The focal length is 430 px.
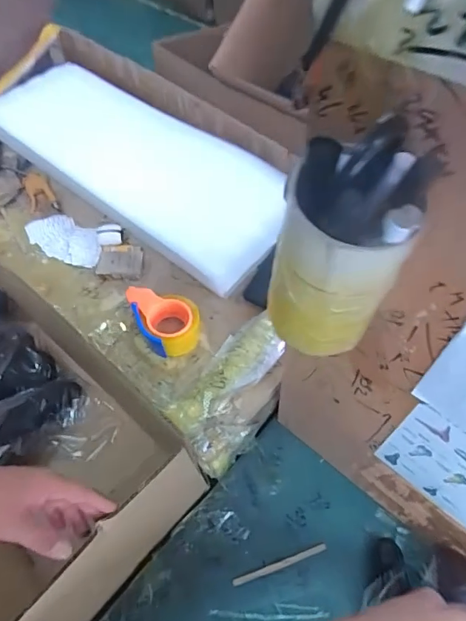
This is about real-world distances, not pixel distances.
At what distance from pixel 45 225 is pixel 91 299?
224 millimetres

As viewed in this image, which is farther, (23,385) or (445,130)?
(23,385)

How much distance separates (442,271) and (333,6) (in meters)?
0.173

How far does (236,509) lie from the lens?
71.4 centimetres

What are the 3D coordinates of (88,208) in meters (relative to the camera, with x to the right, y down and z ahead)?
(-0.321, -0.225, 0.999)

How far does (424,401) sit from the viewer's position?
0.411 m

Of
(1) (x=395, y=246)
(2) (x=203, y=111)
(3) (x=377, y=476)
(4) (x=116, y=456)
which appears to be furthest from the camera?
(2) (x=203, y=111)

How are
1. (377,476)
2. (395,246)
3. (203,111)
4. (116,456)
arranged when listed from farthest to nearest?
1. (203,111)
2. (116,456)
3. (377,476)
4. (395,246)

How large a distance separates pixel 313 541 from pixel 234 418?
23.6 centimetres

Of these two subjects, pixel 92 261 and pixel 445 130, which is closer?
pixel 445 130

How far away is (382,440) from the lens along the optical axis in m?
0.536

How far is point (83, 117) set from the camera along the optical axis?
3.694ft

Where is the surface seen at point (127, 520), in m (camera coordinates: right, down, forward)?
(-0.133, 0.266, 0.543)

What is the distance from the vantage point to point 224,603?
25.25 inches

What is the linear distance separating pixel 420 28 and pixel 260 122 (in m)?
0.858

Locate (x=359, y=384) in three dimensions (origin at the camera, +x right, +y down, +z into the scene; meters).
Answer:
(0.144, 0.085, 0.485)

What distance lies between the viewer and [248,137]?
941 millimetres

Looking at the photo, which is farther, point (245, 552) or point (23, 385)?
point (23, 385)

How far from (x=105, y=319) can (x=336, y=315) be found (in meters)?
0.620

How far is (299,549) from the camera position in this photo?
2.217ft

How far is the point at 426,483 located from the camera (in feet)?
1.738

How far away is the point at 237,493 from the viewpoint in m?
0.727

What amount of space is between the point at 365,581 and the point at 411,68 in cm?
68.6
